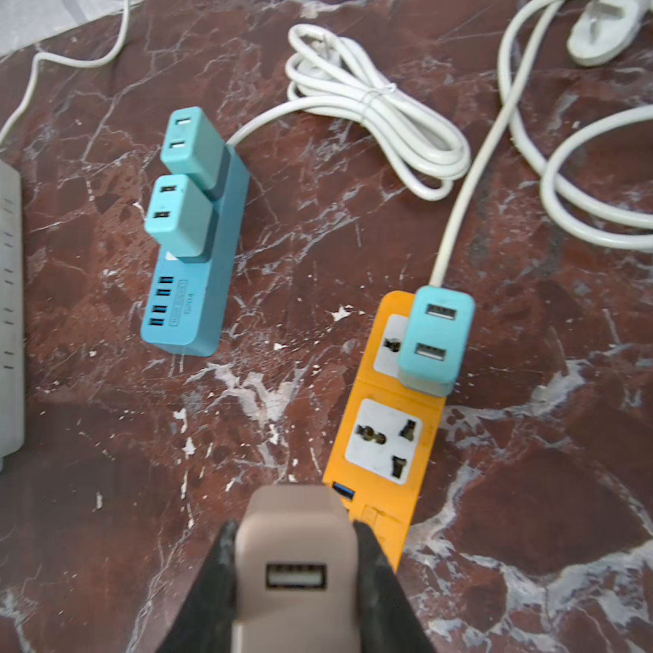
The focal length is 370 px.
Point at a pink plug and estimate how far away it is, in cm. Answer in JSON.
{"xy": [296, 565], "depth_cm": 7.7}
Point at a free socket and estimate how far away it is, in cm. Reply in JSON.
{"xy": [386, 441], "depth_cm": 20.4}
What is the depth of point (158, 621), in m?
0.243
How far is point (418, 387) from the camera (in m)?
0.182
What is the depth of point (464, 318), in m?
0.162
